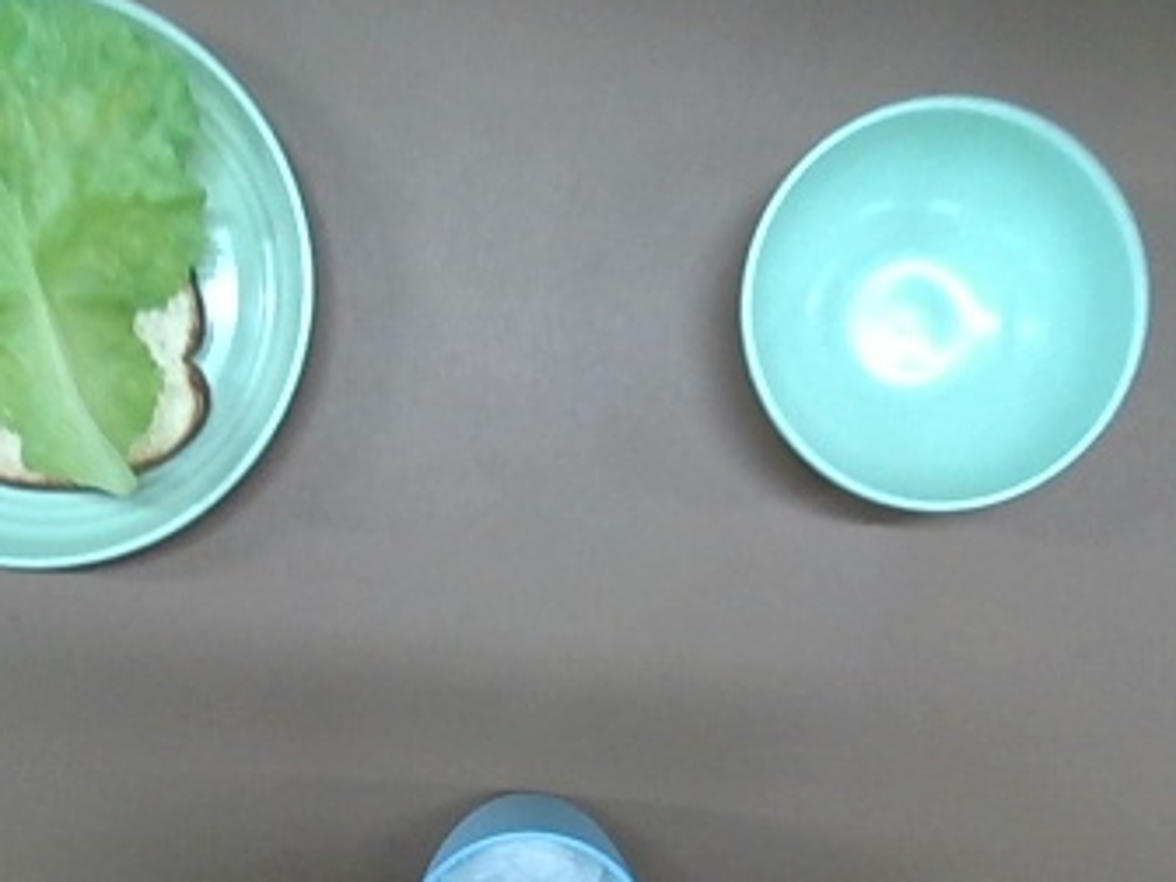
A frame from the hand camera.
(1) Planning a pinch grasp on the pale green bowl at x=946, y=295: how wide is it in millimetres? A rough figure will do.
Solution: Something like 133 millimetres.
